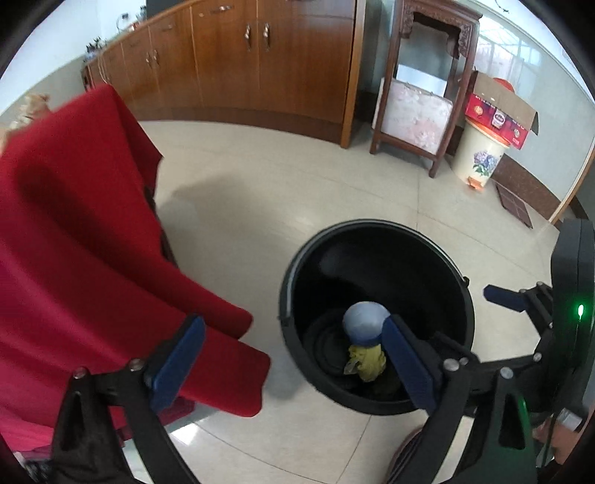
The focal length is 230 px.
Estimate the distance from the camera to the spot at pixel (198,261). 54.6 cm
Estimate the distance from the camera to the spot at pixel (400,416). 33.5 cm
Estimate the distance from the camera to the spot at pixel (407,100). 62.4 cm
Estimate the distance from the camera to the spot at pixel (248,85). 80.1 cm
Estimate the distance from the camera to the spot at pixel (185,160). 83.3 cm
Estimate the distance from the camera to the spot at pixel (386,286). 35.9 cm
